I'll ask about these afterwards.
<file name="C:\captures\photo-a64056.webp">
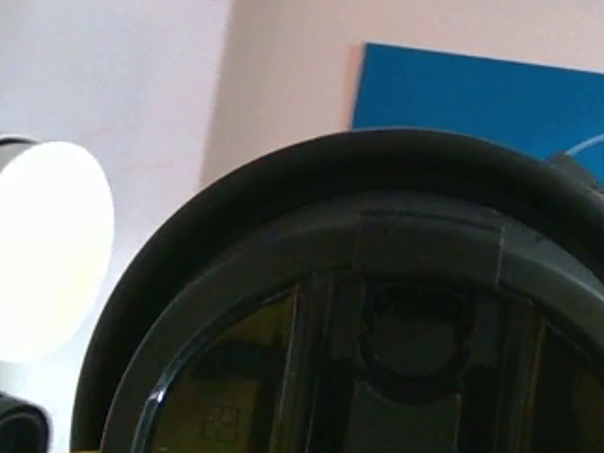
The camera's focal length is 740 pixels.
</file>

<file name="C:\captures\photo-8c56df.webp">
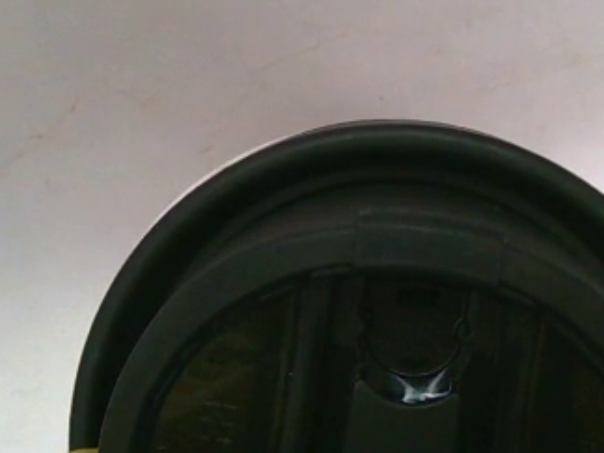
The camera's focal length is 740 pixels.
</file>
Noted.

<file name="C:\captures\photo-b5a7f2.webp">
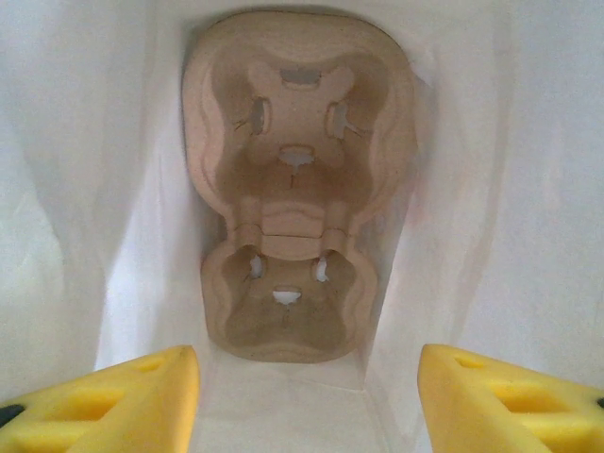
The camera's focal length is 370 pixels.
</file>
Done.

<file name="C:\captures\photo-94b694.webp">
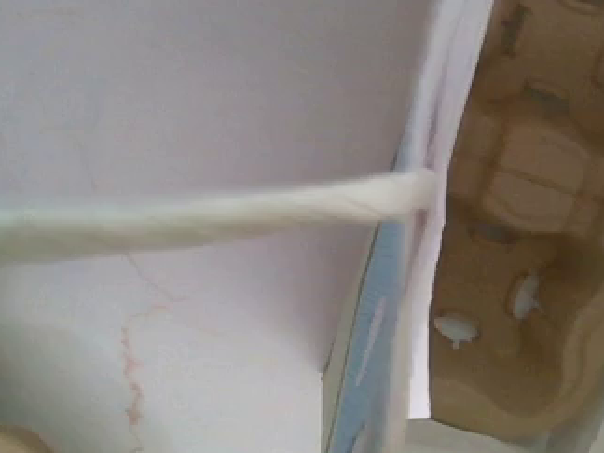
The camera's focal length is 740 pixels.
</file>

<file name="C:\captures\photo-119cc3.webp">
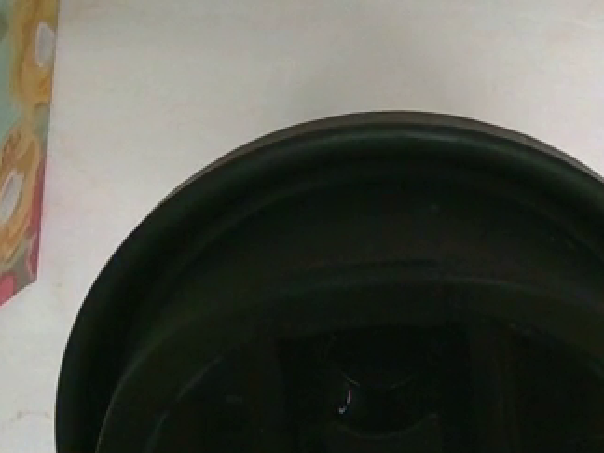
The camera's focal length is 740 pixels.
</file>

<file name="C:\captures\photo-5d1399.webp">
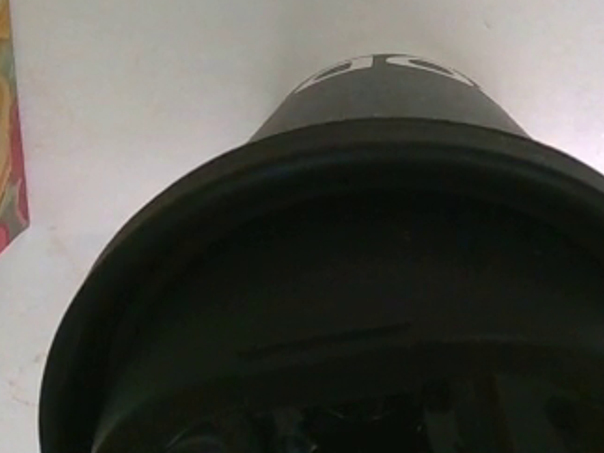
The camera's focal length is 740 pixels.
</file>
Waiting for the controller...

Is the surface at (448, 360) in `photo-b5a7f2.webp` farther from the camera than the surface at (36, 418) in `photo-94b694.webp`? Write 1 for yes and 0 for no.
0

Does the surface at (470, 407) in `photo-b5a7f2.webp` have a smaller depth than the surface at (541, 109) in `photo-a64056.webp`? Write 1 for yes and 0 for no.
1

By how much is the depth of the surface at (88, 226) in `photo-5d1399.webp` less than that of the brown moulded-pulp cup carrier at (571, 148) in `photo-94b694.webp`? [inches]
2.5 inches

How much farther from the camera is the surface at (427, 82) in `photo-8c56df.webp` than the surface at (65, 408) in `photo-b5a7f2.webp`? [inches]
5.4 inches

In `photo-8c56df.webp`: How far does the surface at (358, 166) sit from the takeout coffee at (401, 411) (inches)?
1.2 inches

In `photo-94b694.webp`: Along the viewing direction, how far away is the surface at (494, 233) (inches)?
12.6 inches

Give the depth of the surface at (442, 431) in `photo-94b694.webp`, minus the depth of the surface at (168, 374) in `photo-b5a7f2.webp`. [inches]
10.0 inches

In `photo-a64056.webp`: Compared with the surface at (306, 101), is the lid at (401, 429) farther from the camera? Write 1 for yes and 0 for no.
0

